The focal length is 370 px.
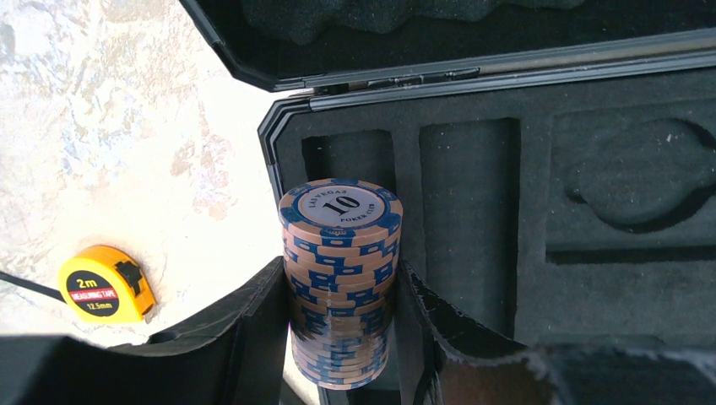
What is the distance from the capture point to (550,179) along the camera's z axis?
0.531ft

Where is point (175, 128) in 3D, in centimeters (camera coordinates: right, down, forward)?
(-11.5, -4.6, 22.1)

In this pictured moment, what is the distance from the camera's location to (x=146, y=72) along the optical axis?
21.1cm

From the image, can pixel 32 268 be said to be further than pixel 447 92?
Yes

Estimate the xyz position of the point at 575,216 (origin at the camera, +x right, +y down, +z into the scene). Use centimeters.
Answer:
(9.8, 0.6, 16.6)

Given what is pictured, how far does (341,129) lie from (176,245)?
170mm

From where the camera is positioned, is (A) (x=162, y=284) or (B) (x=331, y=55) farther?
(A) (x=162, y=284)

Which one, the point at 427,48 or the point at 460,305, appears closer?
the point at 427,48

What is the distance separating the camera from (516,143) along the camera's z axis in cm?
15.1

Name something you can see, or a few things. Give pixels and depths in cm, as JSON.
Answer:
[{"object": "yellow tape measure", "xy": [106, 284], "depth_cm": 25.1}]

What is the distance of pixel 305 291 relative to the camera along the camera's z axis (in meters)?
0.11

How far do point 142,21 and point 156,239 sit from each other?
140mm

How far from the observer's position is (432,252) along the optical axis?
0.19 m

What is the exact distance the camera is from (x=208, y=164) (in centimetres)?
22.8

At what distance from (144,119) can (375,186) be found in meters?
0.17

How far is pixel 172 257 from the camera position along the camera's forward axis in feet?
0.85

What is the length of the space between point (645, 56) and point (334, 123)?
11.9 centimetres

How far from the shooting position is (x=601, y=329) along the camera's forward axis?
0.568 ft
